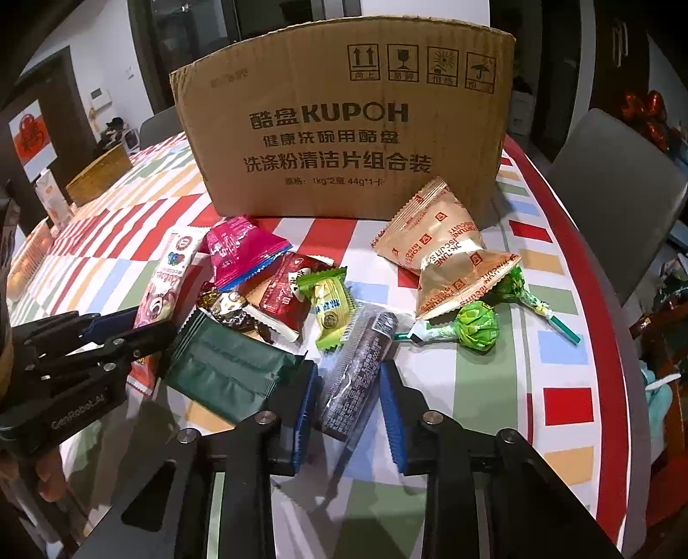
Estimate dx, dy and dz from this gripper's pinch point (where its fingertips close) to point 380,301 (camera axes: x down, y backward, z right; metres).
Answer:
(-0.033, -0.027, 0.018)

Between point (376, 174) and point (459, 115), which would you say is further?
point (376, 174)

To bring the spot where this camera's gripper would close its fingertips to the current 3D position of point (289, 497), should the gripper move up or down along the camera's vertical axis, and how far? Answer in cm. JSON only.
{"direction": "down", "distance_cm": 5.6}

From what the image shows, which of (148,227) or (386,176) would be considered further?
(148,227)

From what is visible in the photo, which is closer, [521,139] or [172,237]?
[172,237]

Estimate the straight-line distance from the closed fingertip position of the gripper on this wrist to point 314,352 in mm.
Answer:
23

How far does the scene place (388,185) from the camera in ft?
0.56

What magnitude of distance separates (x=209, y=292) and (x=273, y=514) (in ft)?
0.44

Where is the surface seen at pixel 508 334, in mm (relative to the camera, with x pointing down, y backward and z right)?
(22, -133, 93)

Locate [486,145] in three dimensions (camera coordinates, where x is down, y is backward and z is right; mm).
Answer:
(-92, -127, 84)

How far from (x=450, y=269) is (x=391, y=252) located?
44 mm

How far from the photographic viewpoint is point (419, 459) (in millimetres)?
64

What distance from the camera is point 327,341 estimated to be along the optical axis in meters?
0.13

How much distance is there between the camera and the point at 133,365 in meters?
0.13

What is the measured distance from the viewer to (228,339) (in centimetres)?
13.9

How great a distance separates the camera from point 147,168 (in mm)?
441

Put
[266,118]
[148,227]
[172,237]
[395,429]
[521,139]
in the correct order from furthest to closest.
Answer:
1. [521,139]
2. [148,227]
3. [172,237]
4. [266,118]
5. [395,429]

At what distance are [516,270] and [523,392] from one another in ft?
0.23

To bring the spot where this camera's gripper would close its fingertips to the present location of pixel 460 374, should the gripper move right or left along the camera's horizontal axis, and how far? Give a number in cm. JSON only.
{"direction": "right", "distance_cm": 5.7}

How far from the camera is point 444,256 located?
0.412 feet

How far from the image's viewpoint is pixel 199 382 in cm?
12.4

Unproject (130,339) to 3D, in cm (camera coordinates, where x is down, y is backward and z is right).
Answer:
(2.4, -11.0, -12.2)

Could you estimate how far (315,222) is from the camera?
206 millimetres

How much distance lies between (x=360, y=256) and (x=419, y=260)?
5.6cm

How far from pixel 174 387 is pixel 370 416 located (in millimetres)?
116

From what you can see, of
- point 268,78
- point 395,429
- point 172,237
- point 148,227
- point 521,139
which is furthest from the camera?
point 521,139

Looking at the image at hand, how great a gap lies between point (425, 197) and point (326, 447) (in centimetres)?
15.4
